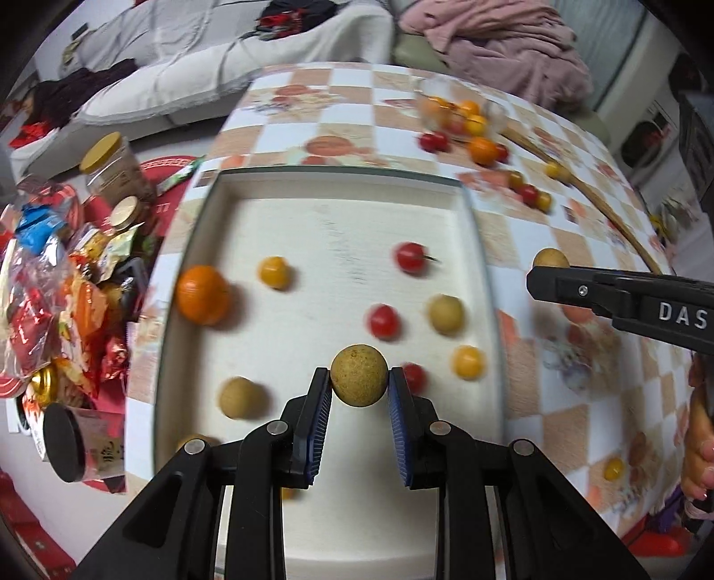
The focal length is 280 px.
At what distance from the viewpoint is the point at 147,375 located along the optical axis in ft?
0.521

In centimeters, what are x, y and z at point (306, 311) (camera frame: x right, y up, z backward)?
(-3.6, -0.4, -18.4)

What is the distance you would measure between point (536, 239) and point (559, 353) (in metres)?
0.118

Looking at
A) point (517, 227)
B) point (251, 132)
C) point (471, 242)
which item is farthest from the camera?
point (251, 132)

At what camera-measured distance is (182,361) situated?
15.2 cm

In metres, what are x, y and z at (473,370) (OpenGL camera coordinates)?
(0.073, -0.043, -0.163)

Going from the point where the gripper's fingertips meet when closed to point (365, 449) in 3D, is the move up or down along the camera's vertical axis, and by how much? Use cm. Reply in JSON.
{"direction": "down", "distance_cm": 5.5}

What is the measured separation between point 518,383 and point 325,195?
0.723ft

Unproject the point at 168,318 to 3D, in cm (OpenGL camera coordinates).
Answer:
(-12.1, -0.9, -14.3)

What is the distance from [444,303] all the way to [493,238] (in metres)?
0.109

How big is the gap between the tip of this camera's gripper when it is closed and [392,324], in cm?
4.9

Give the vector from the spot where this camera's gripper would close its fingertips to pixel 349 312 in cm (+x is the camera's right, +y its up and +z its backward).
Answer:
(-0.7, 3.0, -5.6)

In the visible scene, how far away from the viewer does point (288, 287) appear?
7.48 inches

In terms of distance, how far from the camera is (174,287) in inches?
5.90

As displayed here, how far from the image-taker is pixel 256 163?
0.790ft

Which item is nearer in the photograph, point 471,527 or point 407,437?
point 471,527

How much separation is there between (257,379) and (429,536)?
0.524ft

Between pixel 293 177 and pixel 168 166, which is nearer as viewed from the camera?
pixel 293 177

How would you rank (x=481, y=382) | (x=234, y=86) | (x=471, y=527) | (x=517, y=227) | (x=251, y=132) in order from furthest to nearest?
(x=234, y=86) → (x=251, y=132) → (x=517, y=227) → (x=481, y=382) → (x=471, y=527)

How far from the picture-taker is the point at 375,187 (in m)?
0.217

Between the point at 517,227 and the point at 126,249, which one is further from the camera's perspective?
the point at 126,249

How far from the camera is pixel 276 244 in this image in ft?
0.666

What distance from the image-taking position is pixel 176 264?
0.637ft

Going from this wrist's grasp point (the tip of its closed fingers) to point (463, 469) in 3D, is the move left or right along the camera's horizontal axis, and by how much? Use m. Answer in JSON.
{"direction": "right", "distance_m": 0.027}

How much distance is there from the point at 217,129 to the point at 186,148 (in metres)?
0.179

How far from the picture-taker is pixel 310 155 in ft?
0.816

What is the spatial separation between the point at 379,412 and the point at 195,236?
17.5 centimetres
